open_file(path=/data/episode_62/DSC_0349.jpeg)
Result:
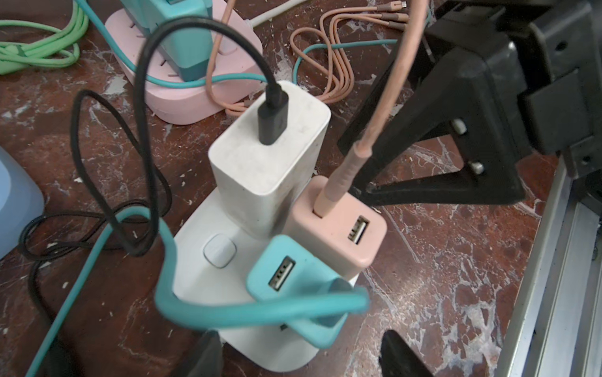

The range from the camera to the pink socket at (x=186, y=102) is nineteen centimetres.
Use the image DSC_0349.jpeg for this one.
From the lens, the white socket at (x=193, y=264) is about fourteen centimetres away.
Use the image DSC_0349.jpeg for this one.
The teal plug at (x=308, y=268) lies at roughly eleven centimetres from the camera.
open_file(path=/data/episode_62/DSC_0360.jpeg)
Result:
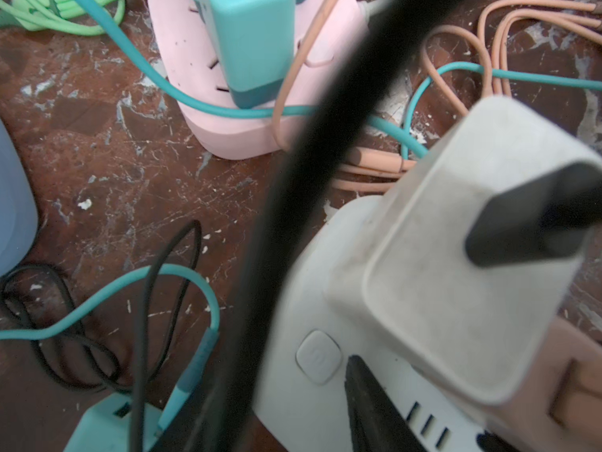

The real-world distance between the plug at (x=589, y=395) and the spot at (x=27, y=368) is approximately nineteen centimetres.
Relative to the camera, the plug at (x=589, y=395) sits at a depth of five centimetres.
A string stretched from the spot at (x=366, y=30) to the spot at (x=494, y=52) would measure eight centimetres.
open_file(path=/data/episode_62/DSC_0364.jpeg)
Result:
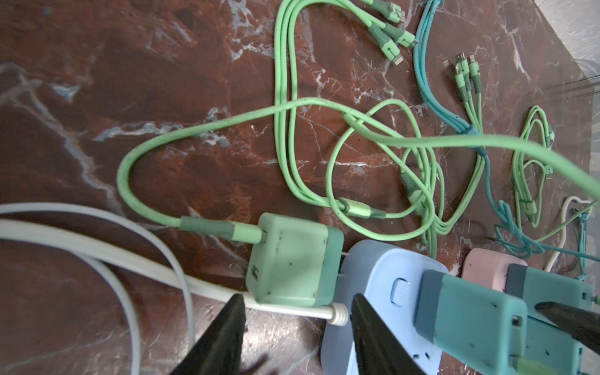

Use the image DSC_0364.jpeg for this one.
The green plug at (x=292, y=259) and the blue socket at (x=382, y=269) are six centimetres apart.
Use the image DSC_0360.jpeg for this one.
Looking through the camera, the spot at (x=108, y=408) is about ten centimetres away.
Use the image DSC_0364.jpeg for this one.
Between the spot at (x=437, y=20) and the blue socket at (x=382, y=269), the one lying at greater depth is the spot at (x=437, y=20).
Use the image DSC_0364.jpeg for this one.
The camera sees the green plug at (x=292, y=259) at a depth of eleven centimetres.
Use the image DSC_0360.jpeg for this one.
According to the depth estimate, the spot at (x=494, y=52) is sixteen centimetres from the camera.
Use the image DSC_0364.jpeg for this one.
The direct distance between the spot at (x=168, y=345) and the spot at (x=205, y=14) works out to sixteen centimetres.
